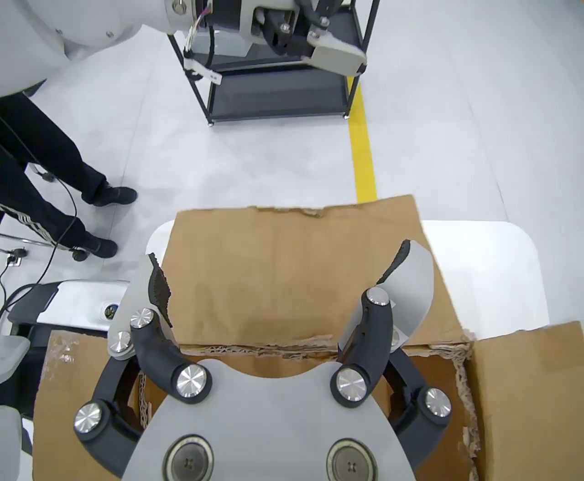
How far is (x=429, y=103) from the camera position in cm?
113.2

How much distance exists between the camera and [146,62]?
1390mm

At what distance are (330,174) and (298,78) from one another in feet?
2.096

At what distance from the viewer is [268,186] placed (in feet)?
3.560

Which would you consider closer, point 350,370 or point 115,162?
point 350,370

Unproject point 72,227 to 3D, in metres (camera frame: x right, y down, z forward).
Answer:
(-0.800, -0.040, 0.837)

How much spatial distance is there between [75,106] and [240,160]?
121.1 cm

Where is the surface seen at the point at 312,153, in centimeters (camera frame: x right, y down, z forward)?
(17.3, -43.3, 111.7)

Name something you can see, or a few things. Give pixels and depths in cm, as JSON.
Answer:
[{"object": "black cart", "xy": [273, 90], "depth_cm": 121.0}]

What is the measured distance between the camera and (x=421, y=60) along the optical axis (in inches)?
47.64

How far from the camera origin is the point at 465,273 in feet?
0.945

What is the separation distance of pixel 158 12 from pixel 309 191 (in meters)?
0.933

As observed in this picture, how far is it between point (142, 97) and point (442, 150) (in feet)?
5.723

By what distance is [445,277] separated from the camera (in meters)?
0.290

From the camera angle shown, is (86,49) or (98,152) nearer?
(86,49)

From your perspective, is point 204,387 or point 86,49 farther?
point 86,49

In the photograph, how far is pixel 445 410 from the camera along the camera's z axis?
68mm

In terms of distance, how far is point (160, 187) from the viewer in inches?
44.35
